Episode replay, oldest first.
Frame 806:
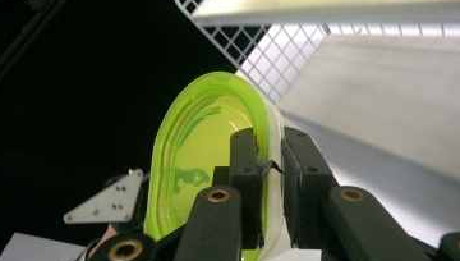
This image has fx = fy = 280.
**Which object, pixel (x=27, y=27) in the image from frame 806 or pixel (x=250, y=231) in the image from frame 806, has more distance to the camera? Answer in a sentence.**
Of pixel (x=27, y=27) in the image from frame 806 and pixel (x=250, y=231) in the image from frame 806, the more distant from the viewpoint is pixel (x=27, y=27) in the image from frame 806.

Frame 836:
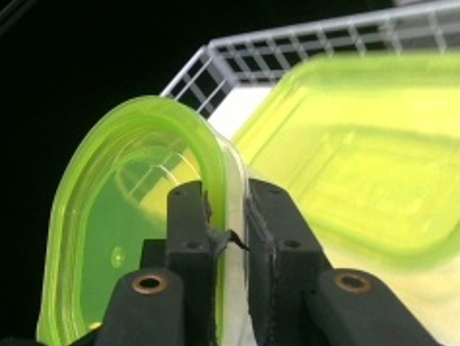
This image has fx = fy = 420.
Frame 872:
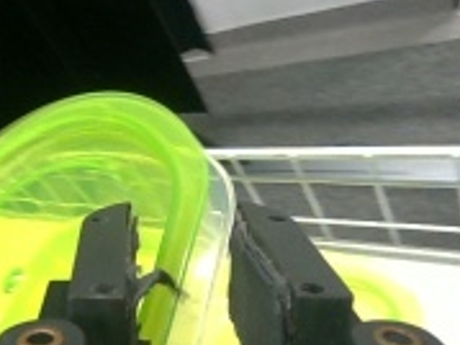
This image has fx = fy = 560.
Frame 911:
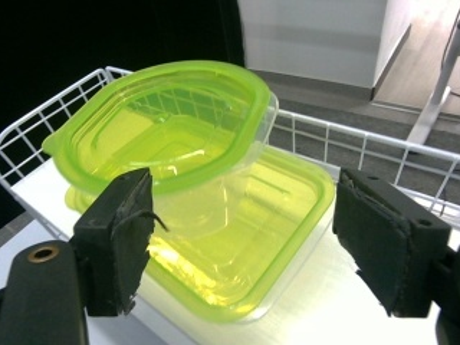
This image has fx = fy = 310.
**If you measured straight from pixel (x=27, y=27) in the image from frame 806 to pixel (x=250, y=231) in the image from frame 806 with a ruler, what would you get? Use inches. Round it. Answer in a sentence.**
A string stretched from pixel (x=27, y=27) in the image from frame 806 to pixel (x=250, y=231) in the image from frame 806 would measure 46 in.

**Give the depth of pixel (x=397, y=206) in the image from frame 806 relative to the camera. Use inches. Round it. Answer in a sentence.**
The z-distance from the camera to pixel (x=397, y=206) in the image from frame 806 is 10 in.

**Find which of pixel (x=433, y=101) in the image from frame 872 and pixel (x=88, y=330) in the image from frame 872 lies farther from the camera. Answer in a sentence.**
Checking pixel (x=433, y=101) in the image from frame 872 against pixel (x=88, y=330) in the image from frame 872, the farther from the camera turns out to be pixel (x=433, y=101) in the image from frame 872.

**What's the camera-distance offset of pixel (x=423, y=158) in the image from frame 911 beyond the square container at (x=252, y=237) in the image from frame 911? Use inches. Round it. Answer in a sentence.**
The extra depth of pixel (x=423, y=158) in the image from frame 911 over the square container at (x=252, y=237) in the image from frame 911 is 45 in.

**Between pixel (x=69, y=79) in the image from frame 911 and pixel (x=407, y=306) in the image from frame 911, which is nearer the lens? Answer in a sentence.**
In the comparison between pixel (x=407, y=306) in the image from frame 911 and pixel (x=69, y=79) in the image from frame 911, the closer to the camera is pixel (x=407, y=306) in the image from frame 911.

